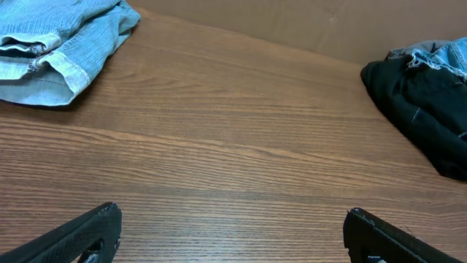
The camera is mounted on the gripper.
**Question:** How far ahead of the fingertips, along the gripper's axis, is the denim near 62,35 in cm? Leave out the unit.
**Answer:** 21.9

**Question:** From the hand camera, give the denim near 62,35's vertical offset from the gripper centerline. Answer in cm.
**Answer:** up by 5.4

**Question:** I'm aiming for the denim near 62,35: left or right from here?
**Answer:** left

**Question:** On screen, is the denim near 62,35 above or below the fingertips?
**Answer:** above

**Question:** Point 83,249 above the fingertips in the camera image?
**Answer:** no

